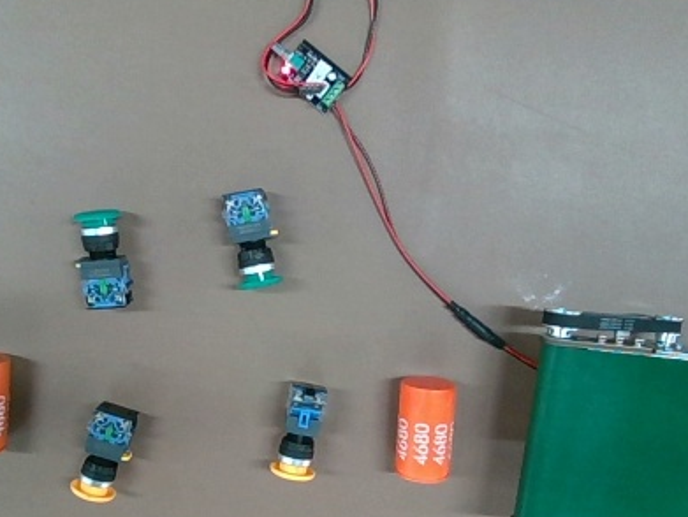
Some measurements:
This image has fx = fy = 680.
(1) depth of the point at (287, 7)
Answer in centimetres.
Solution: 55.8 cm
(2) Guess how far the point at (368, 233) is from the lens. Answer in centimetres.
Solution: 57.8 cm
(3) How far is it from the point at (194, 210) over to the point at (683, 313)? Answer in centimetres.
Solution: 42.7 cm
